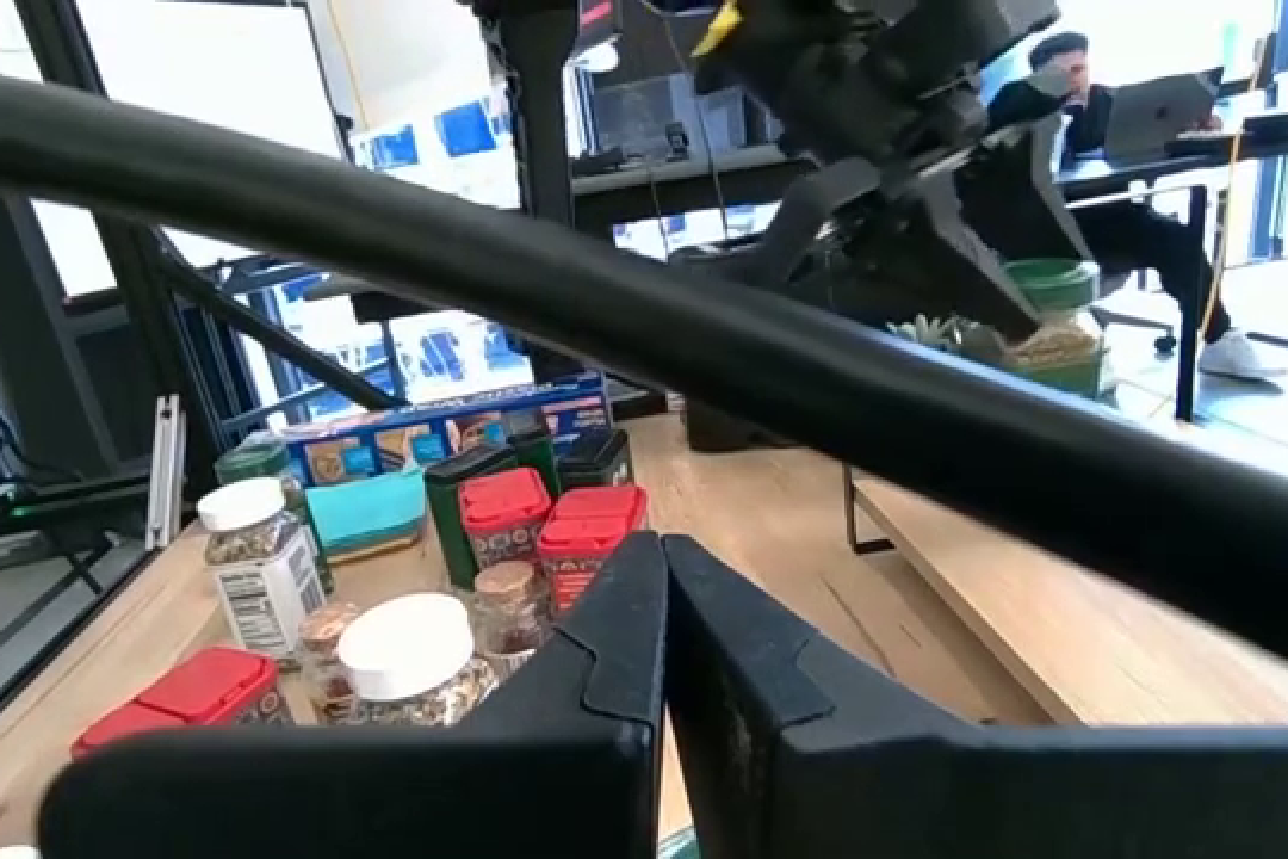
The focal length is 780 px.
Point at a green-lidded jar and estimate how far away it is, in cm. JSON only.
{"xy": [258, 452], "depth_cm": 65.8}
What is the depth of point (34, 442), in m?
2.54
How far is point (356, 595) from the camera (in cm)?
52.5
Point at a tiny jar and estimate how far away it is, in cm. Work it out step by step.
Location: (418, 676)
Endpoints: (349, 678), (474, 649)
Span in the image = sqrt((474 - 349)^2 + (678 - 649)^2) = 128 px
Physical span: about 4.1 cm
Distance from the camera = focal length * physical span / span in the image = 780 * 4.1 / 128 = 25.0 cm
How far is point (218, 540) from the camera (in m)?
0.42
